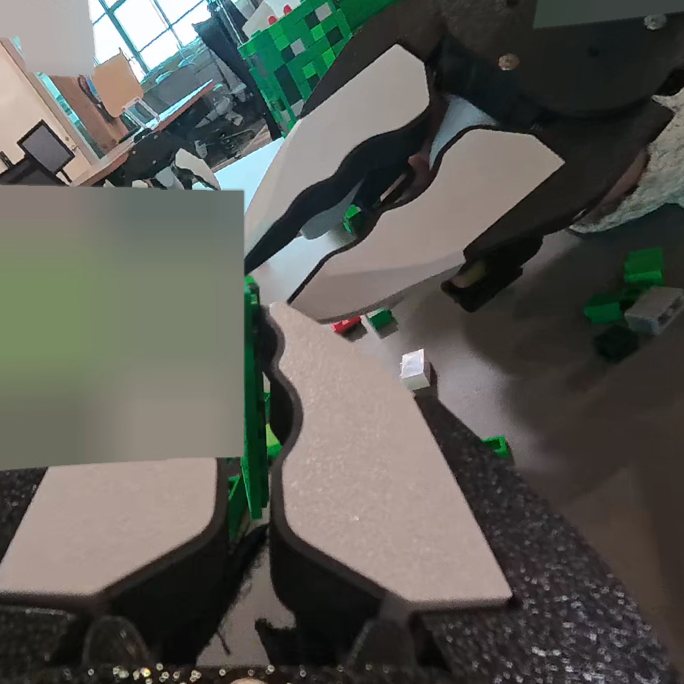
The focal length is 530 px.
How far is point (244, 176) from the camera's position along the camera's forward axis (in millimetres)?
745

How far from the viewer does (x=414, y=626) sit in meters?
0.064

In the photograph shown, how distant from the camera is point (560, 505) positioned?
0.557ft

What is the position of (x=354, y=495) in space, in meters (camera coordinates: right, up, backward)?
(0.001, -0.022, -0.078)

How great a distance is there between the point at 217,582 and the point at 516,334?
189 millimetres

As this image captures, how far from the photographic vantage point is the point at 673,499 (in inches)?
6.26

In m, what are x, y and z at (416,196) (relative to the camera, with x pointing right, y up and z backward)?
(0.020, 0.043, -0.164)

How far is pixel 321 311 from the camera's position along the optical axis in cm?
16.1

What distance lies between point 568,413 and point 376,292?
82 mm

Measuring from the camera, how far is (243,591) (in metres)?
0.190

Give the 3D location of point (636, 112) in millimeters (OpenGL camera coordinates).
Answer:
(82, 67, -173)

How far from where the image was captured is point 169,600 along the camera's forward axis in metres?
0.066

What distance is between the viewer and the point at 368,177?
0.666 ft

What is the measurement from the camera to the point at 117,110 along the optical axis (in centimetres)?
248.0
